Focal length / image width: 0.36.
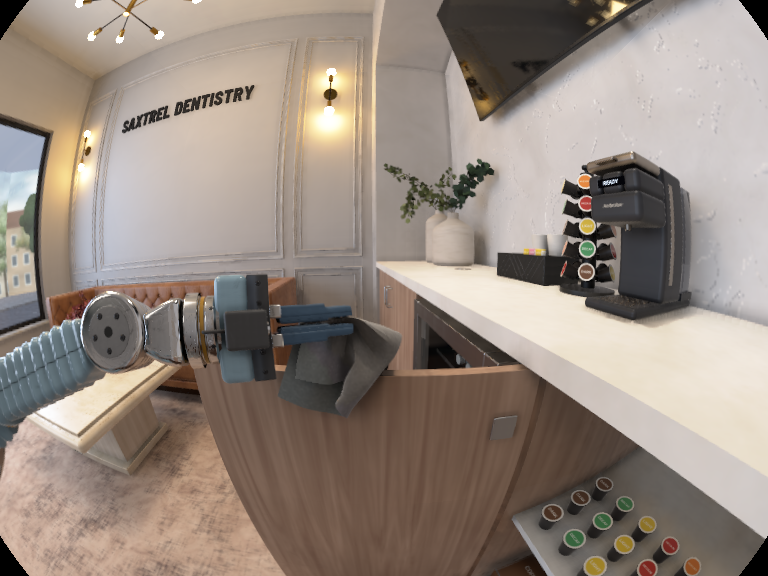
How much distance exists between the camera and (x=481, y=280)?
2.964 feet

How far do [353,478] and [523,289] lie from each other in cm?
63.0

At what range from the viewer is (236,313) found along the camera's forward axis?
0.637 feet

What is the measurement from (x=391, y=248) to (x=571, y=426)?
71.38 inches

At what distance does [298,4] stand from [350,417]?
349.5 centimetres

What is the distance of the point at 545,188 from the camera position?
1.007 meters

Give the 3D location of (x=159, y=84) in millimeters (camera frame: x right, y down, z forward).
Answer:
(-2500, -2267, 1720)

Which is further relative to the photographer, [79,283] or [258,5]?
[79,283]

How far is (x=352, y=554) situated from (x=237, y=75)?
132.87 inches

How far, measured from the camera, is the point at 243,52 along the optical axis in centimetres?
184.0

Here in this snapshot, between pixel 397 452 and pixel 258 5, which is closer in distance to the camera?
pixel 397 452

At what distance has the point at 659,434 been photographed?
112 mm

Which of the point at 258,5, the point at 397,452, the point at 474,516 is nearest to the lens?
the point at 397,452

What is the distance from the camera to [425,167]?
2.005 m

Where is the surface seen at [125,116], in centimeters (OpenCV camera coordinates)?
(-296.8, -196.9, 169.9)

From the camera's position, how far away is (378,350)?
1.016 ft

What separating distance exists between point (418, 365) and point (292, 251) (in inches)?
68.13

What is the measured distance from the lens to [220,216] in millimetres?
2109

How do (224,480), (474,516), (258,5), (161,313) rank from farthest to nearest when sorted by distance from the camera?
1. (258,5)
2. (224,480)
3. (474,516)
4. (161,313)

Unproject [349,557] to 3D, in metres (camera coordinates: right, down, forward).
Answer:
(-0.076, 0.595, 0.397)

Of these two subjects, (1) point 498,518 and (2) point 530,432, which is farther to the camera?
(1) point 498,518

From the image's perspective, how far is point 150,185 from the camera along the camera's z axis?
1.927 metres

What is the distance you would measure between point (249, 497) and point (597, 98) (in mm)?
1488
